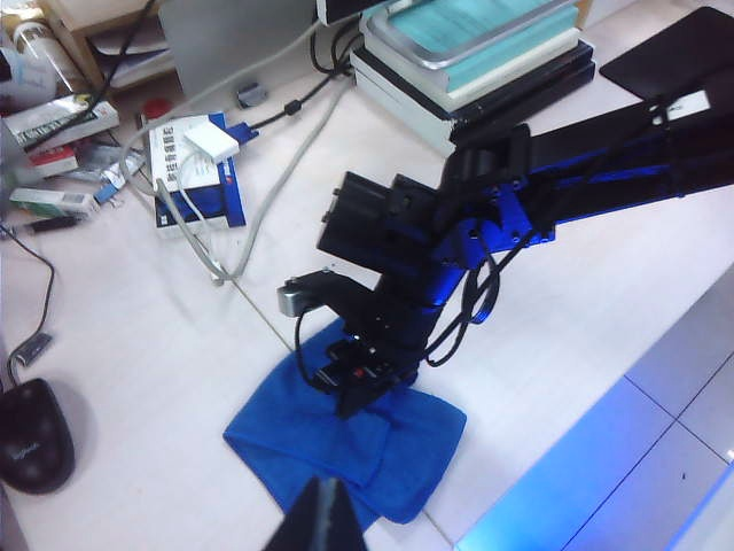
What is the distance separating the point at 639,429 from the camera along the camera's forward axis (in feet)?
4.226

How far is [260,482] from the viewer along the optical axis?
0.459m

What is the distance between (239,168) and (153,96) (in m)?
0.183

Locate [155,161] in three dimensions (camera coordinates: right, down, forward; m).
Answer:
(-0.276, -0.144, 0.652)

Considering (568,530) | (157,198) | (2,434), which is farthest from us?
(568,530)

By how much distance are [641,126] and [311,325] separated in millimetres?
366

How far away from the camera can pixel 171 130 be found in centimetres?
68.1

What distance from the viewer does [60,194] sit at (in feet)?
2.009

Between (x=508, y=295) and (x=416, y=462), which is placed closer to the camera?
(x=416, y=462)

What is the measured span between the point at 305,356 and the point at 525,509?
89.6 centimetres

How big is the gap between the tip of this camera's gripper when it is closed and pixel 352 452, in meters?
0.385

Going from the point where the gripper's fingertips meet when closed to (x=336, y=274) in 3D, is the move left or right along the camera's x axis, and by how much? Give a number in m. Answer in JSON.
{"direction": "left", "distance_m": 0.027}

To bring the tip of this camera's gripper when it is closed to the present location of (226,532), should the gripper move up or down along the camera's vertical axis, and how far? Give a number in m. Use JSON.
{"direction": "down", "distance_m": 0.175}

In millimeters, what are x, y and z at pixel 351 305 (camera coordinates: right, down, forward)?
(-21, 24, 433)

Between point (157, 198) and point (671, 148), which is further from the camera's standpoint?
point (157, 198)

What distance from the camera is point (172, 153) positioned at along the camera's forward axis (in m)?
0.658

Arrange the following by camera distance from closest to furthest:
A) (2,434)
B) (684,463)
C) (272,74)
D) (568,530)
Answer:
(2,434) → (272,74) → (568,530) → (684,463)

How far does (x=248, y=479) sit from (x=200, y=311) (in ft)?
0.614

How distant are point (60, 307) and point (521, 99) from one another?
626 millimetres

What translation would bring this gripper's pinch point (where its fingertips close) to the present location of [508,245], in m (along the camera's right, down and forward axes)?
(0.092, -0.058, 0.233)

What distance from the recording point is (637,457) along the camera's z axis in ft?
4.101

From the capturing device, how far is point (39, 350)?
0.525 meters

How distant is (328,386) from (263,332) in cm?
15.4

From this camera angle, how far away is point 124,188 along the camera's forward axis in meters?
0.656

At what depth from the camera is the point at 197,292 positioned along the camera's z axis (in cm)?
57.1

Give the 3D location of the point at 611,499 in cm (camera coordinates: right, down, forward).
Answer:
(53.7, 51.0, 119.8)

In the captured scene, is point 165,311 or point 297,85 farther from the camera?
point 297,85
